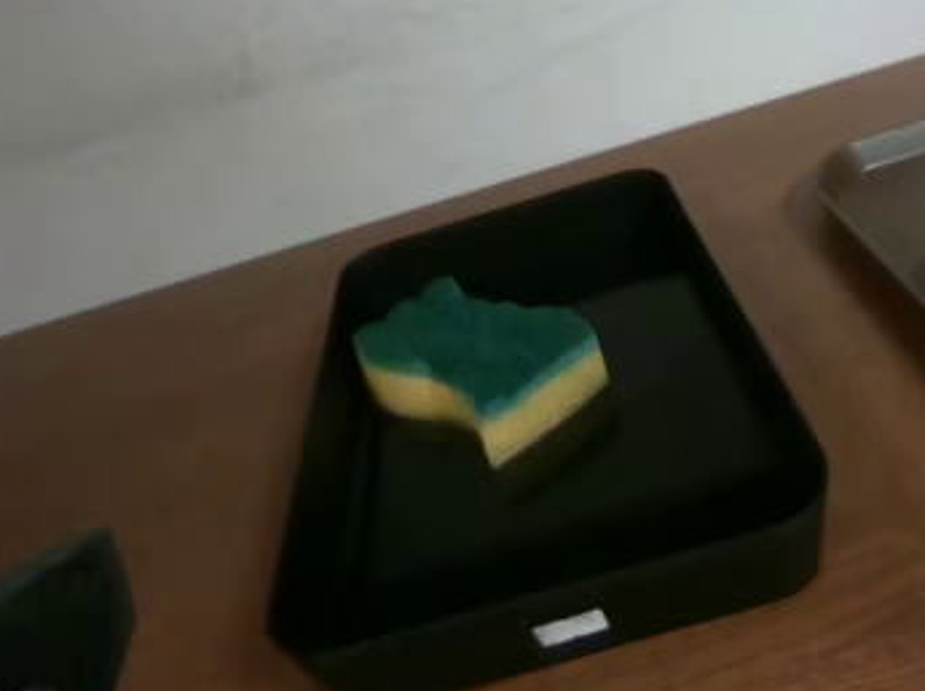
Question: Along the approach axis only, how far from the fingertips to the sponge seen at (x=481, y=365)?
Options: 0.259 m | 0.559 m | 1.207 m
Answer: 0.259 m

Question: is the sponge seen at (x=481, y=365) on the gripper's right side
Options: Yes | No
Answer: No

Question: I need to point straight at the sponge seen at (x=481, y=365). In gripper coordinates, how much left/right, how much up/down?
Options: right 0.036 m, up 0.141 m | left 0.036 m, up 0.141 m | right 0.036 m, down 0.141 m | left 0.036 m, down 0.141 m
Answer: left 0.036 m, down 0.141 m

